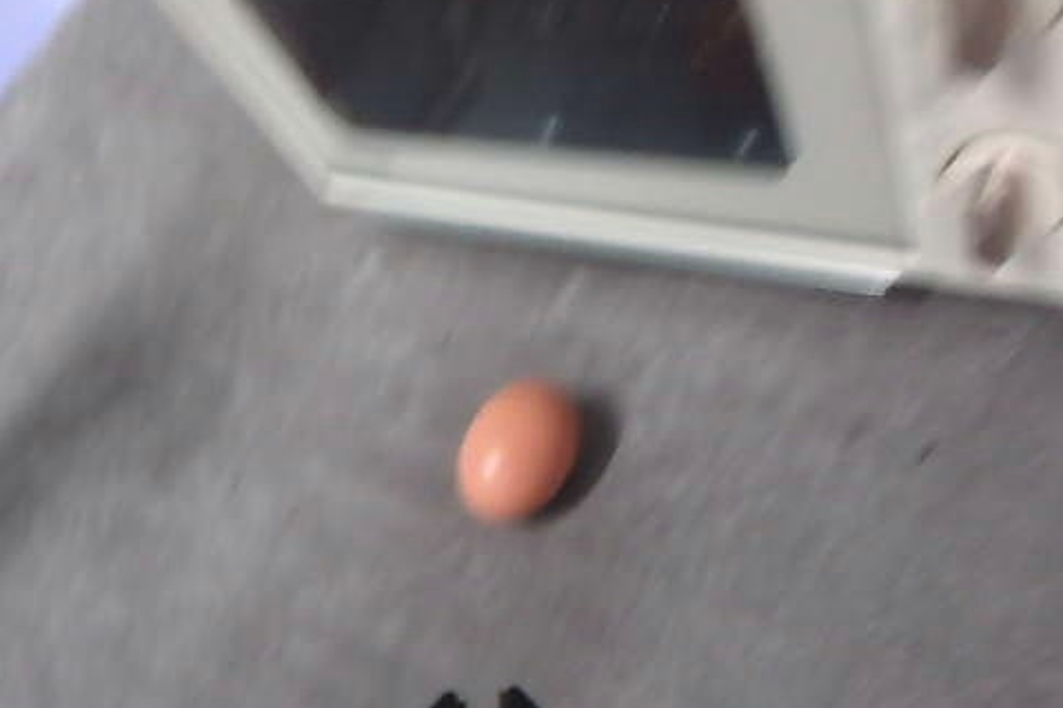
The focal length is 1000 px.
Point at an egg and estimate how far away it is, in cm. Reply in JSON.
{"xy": [527, 433], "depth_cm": 37.8}
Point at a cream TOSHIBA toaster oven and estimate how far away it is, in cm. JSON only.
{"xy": [837, 118], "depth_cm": 30.5}
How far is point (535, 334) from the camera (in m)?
0.447
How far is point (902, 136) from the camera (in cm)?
29.5
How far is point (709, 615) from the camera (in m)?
0.348
